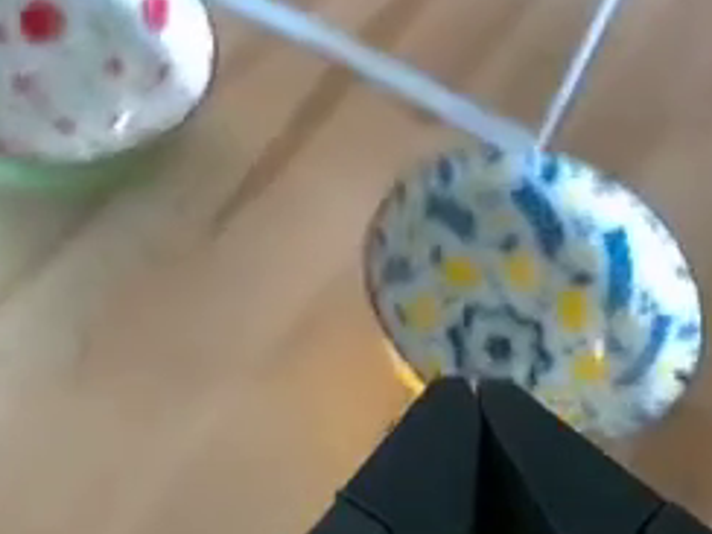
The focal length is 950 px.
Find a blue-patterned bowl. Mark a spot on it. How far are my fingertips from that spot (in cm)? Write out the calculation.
Where the fingertips would meet: pixel (488, 431), depth ≈ 11.0 cm
Blue-patterned bowl: pixel (532, 290), depth ≈ 37.3 cm
Forward = object depth − fingertip depth = 37.3 − 11.0 = 26.3 cm
Right of the fingertips ≈ 4.2 cm
Down from the fingertips ≈ -0.9 cm
Straight-line distance = √(forward² + right² + down²) = √(26.3² + 4.2² + (-0.9)²) = 26.6 cm
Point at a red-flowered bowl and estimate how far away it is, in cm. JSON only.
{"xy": [39, 42], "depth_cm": 38.8}
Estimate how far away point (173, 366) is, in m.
0.34
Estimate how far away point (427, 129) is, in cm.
43.2
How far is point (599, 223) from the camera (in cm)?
36.2
